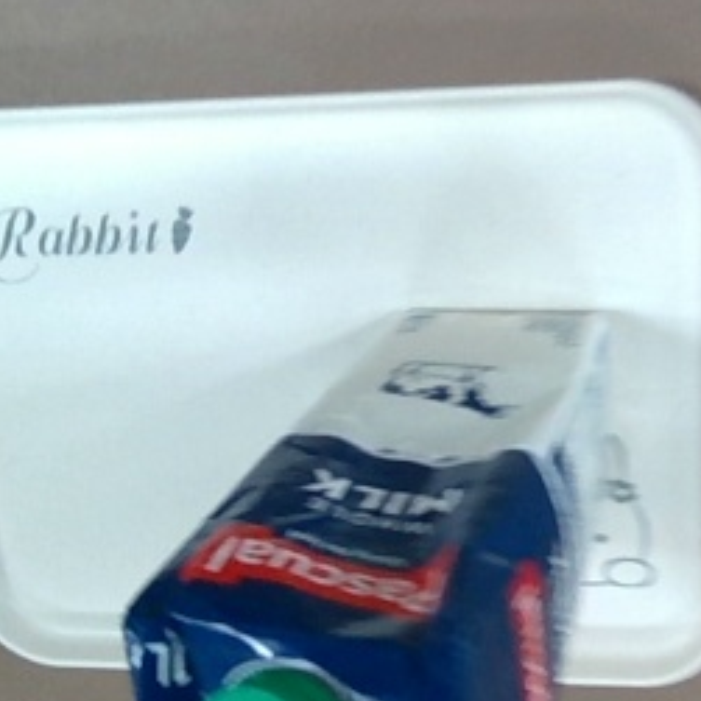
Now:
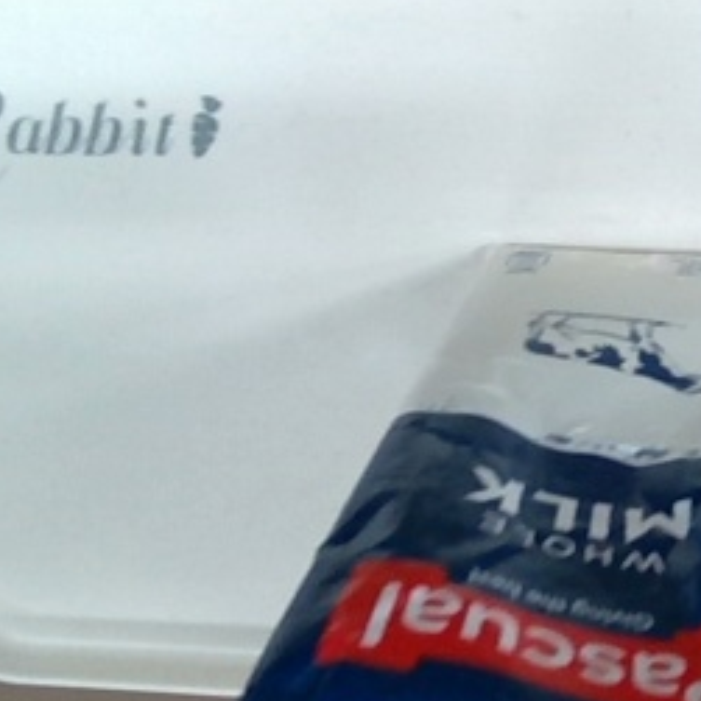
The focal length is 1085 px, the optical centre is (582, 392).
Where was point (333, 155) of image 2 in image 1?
[277, 247]
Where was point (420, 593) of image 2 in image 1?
[249, 542]
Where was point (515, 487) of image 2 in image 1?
[343, 482]
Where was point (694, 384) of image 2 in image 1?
[500, 411]
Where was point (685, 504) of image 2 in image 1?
[456, 491]
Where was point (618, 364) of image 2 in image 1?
[446, 398]
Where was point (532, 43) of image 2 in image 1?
[417, 159]
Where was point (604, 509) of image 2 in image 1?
[402, 496]
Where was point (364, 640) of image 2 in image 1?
[210, 568]
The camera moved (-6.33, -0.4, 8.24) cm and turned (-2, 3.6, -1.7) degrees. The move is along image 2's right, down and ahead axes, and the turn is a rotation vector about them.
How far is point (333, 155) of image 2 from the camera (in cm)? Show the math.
Match in image 1: (277, 247)
Lens distortion: small
With the camera's turn undone = (277, 247) rotated by (2, -3.6, 1.7) degrees = (205, 195)
Shift in x = 205 - 333 = -128 px
Pixels from centre = 205 - 582 = -377 px
Depth = (focal length * move right - pixels from centre * move ahead) / shift = (1085 * (-6.33) - (-377) * 8.24) / (-128) = (-6868.05 - (-3106.48)) / (-128) = -3761.57 / (-128) = 29.4 cm
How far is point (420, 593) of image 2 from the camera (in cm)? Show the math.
Match in image 1: (249, 542)
Lens distortion: small
With the camera's turn undone = (249, 542) rotated by (2, -3.6, 1.7) degrees = (171, 495)
Shift in x = 171 - 420 = -249 px
Pixels from centre = 171 - 582 = -411 px
Depth = (focal length * move right - pixels from centre * move ahead) / shift = (1085 * (-6.33) - (-411) * 8.24) / (-249) = (-6868.05 - (-3386.64)) / (-249) = -3481.41 / (-249) = 14.0 cm
